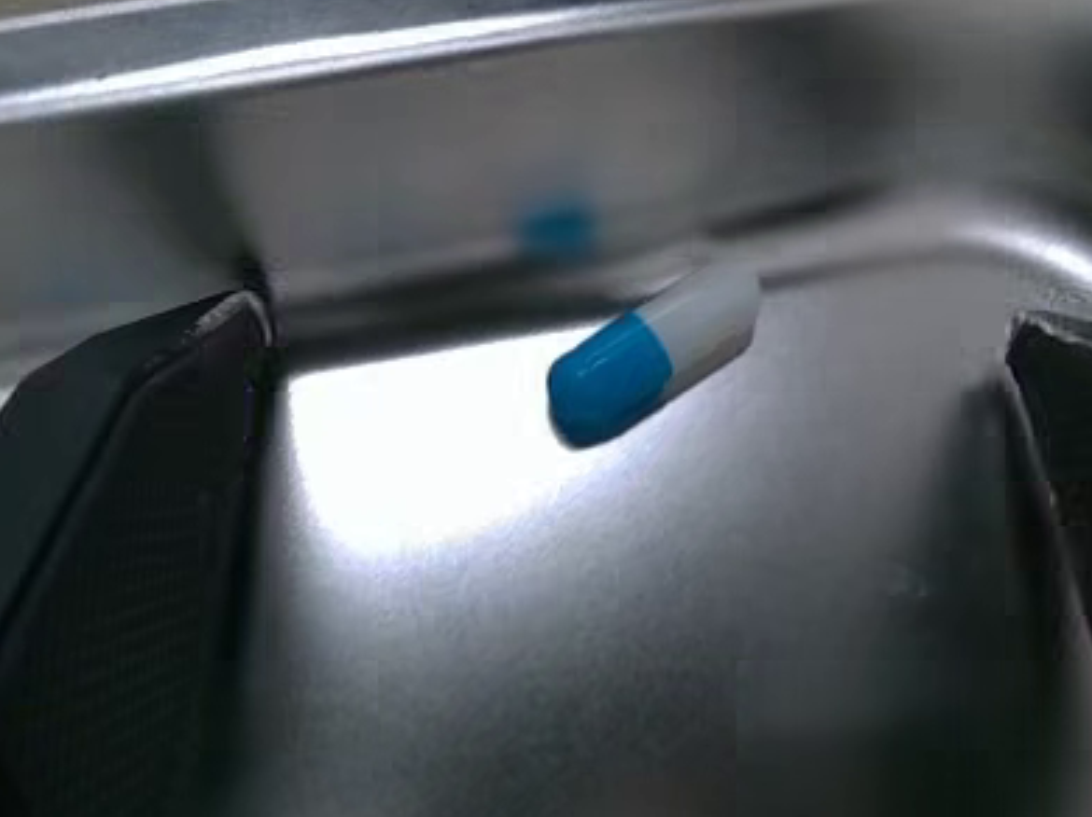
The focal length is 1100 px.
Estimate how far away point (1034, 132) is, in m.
0.103
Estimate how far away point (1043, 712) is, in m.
0.092
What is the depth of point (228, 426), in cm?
8.7
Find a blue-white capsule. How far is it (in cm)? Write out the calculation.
Pixel: (659, 348)
Opposite edges: (553, 418), (756, 285)
Span in pixels = sqrt((756 - 553)^2 + (418 - 285)^2) = 243 px
Real span ≈ 2.3 cm
Distance = focal length * real span / span in pixels = 1100 * 2.3 / 243 = 10.4 cm
